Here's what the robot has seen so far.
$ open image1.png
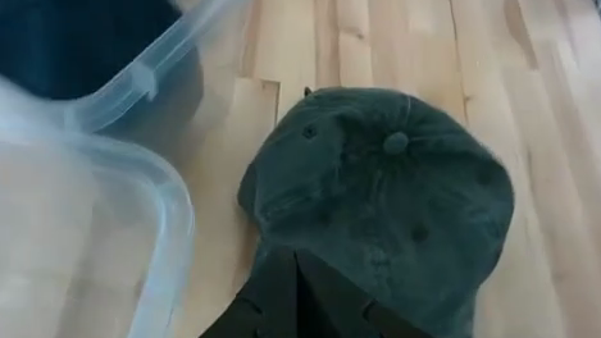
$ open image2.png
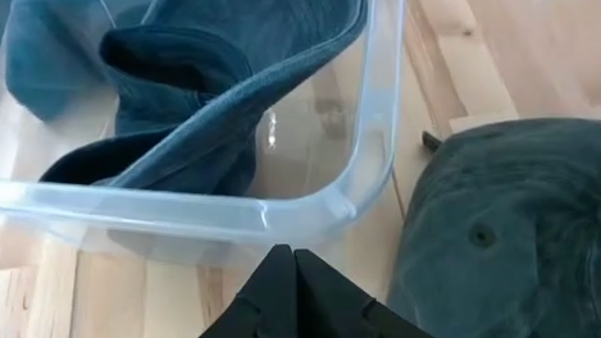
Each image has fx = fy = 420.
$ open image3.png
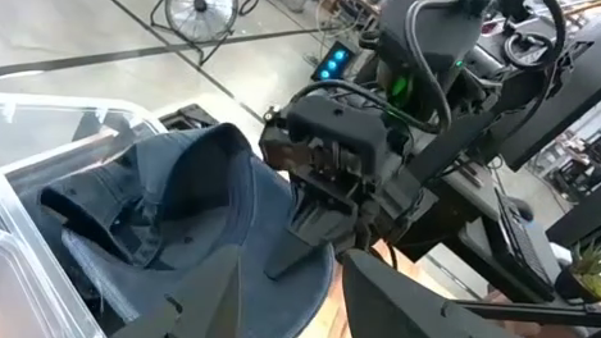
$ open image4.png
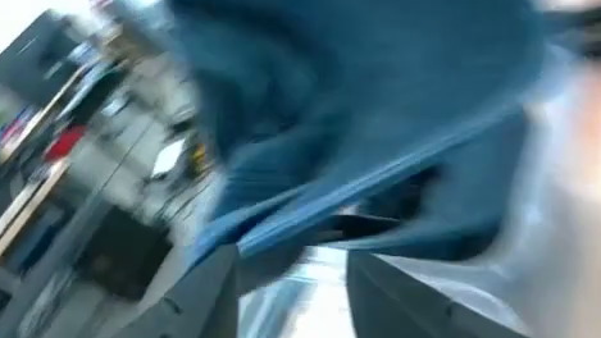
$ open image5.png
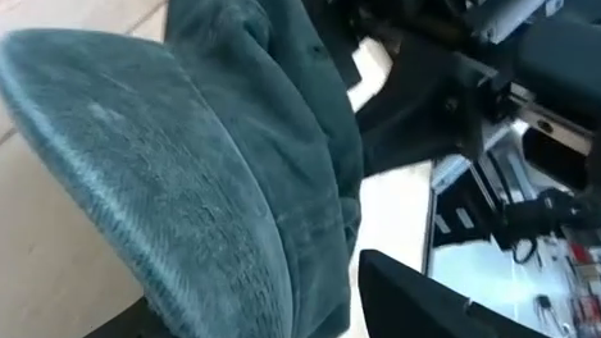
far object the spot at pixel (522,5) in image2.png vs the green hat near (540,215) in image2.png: The spot at pixel (522,5) in image2.png.
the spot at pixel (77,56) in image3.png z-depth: 228.1 cm.
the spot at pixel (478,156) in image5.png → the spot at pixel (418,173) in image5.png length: 36.3 cm.
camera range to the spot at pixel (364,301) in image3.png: 9.0 cm.
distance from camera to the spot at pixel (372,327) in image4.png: 8.8 cm.
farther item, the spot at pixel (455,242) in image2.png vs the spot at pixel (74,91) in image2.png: The spot at pixel (74,91) in image2.png.
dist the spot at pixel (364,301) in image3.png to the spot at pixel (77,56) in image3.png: 262.8 cm.
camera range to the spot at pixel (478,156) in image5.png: 17.8 cm.
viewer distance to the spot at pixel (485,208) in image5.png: 68.9 cm.
